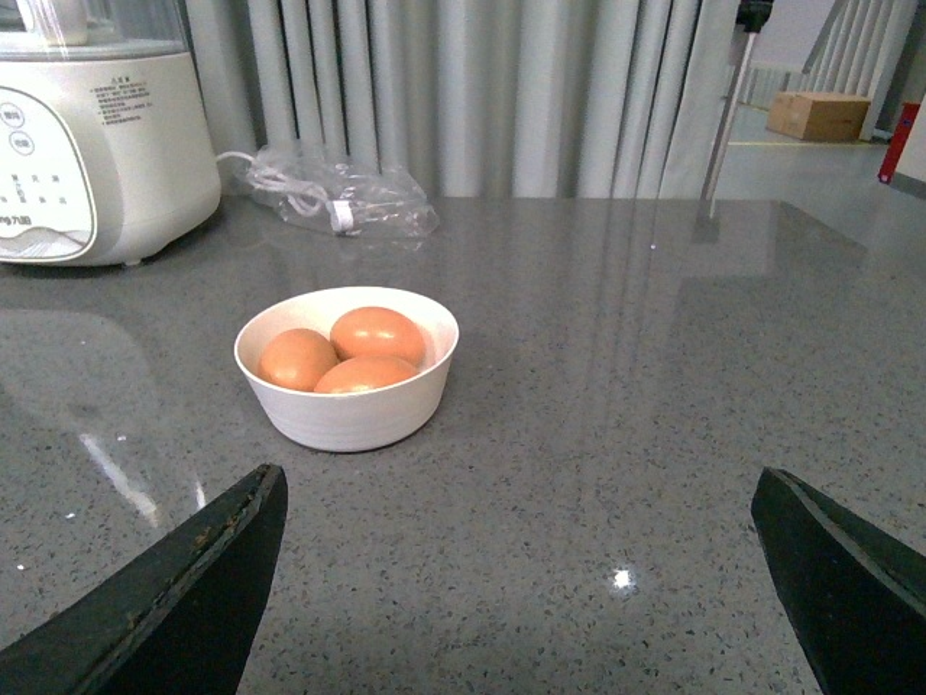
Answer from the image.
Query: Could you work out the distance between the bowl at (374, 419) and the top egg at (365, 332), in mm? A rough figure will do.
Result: Around 71 millimeters.
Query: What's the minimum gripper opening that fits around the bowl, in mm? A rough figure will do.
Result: About 105 millimeters, judging by the image.
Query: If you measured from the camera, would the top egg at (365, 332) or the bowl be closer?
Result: It's the bowl.
